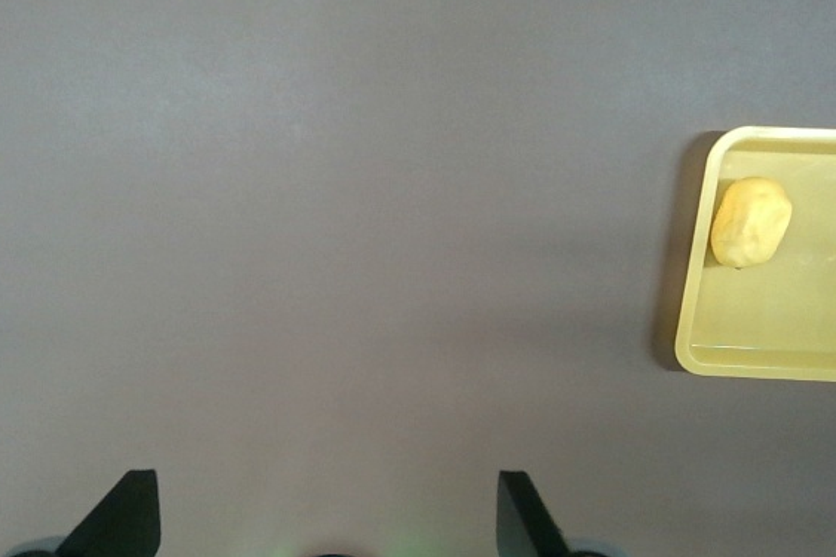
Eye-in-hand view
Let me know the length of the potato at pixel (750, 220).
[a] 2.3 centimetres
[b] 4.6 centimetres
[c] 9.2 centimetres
c
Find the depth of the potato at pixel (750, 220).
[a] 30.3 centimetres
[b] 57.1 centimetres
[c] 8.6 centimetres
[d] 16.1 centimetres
b
